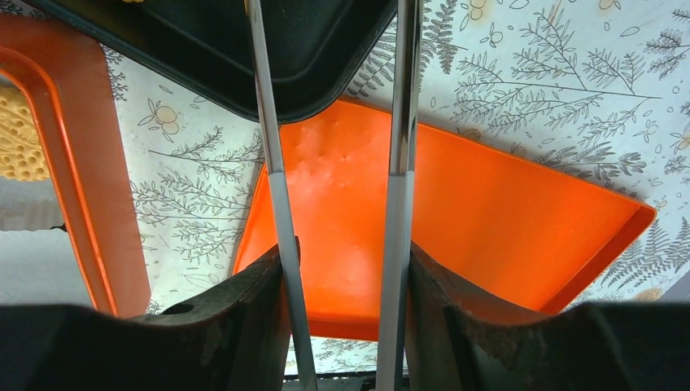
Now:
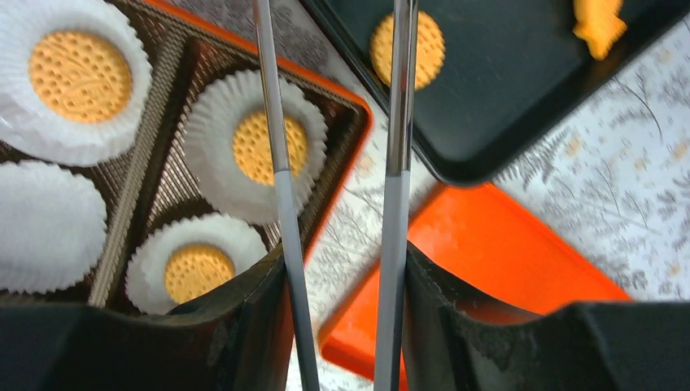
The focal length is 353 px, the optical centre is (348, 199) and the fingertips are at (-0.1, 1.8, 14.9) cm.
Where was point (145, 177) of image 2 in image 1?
out of view
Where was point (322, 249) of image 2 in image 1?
[175, 224]
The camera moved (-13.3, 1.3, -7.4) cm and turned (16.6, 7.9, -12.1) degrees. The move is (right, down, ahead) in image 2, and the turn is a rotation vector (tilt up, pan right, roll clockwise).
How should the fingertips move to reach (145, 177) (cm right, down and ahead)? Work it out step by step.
In image 1: out of view, so can't triangulate
Depth: about 19.5 cm
Right of the camera = (x - centre x) * depth / focal length = (145 - 348) * 19.5 / 353 = -11.2 cm
Down from the camera = (y - centre y) * depth / focal length = (177 - 199) * 19.5 / 353 = -1.2 cm
From the fingertips = (right, down, depth) - fingertips = (-11.2, -1.2, 19.5) - (-0.1, 1.8, 14.9) = (-11.1, -3.0, 4.6) cm
Would the fingertips close on that exact spot? no
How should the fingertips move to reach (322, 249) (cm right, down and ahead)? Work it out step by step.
In image 1: (175, 224)
Lens distortion: small
Corrected for the turn = (175, 224) rotated by (-16.6, -7.9, 12.1) degrees = (85, 289)
Parallax in x = 85 - 322 = -237 px
Pixels from centre = 85 - 348 = -263 px
Depth = (focal length * move right - pixels from centre * move ahead) / parallax = (353 * (-13.3) - (-263) * (-7.4)) / (-237) = (-4694.9 - 1946.2) / (-237) = -6641.1 / (-237) = 28.0 cm
Right of the camera = (x - centre x) * depth / focal length = (322 - 348) * 28.0 / 353 = -2.1 cm
Down from the camera = (y - centre y) * depth / focal length = (249 - 199) * 28.0 / 353 = 4.0 cm
From the fingertips = (right, down, depth) - fingertips = (-2.1, 4.0, 28.0) - (-0.1, 1.8, 14.9) = (-2.0, 2.2, 13.1) cm
Would the fingertips close on that exact spot? no
